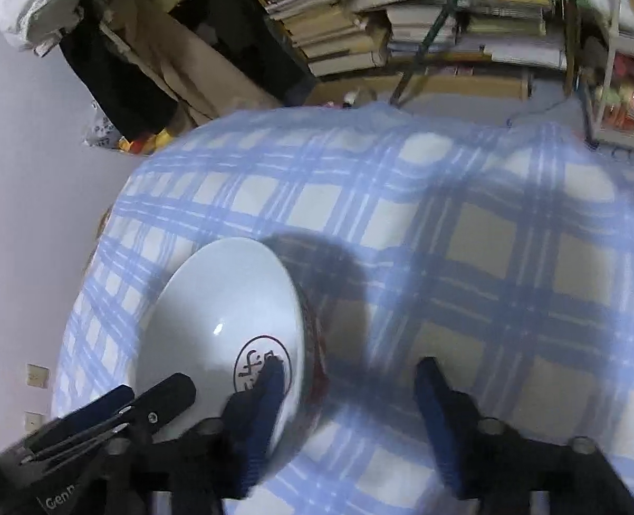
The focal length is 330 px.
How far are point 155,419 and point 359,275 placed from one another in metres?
0.12

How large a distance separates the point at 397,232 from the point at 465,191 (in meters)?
0.04

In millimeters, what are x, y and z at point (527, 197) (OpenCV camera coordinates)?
(99, -31, 130)

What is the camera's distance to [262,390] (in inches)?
3.68

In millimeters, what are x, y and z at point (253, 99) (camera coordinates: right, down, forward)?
(-189, -449, 840)

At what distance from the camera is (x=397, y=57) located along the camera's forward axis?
0.66 metres

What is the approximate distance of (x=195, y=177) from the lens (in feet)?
0.86

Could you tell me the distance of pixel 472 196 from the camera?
13.9 cm

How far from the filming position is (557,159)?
13.4 centimetres

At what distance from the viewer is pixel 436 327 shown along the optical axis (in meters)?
0.12

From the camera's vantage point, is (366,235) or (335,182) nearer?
(366,235)

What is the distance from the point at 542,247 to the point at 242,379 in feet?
0.52

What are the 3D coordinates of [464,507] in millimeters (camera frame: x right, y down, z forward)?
(56, 99, 90)

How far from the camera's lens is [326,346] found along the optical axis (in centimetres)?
14.5

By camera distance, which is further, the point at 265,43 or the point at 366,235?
the point at 265,43

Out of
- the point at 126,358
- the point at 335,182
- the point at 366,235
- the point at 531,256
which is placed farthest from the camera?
the point at 126,358

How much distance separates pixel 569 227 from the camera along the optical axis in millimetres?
114

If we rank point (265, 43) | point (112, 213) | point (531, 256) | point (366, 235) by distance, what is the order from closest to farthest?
point (531, 256), point (366, 235), point (112, 213), point (265, 43)

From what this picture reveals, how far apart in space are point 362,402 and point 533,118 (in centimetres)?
72.1

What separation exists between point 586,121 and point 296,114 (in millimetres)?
644

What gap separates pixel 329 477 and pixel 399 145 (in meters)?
0.18

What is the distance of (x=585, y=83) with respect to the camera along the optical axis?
0.45 metres

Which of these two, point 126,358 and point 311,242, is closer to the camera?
point 311,242
